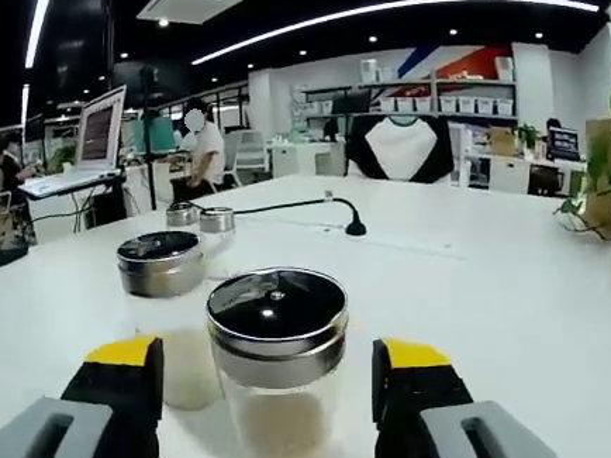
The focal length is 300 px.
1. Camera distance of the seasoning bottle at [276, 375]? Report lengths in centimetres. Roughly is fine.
9 centimetres
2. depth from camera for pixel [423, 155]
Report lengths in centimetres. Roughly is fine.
116 centimetres
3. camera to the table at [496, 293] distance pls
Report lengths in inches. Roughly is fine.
12 inches
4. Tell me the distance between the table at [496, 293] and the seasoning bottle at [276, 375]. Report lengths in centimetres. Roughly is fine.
33 centimetres
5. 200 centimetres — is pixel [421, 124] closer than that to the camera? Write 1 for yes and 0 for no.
1
